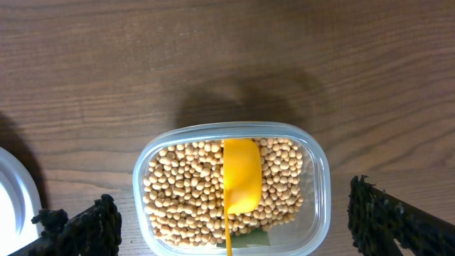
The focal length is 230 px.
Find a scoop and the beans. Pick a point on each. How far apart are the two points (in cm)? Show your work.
Scoop: pixel (242, 174), depth ≈ 19.5 cm
Beans: pixel (185, 185), depth ≈ 20.0 cm
Difference across the image ≈ 5.0 cm
Depth difference = 20.0 - 19.5 = 0.5 cm
Total distance = √(difference across the image² + depth difference²) = √(5.0² + 0.5²) = 5.0 cm
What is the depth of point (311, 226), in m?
0.20
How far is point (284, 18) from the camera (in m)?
0.23
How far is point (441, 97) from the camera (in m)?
0.24
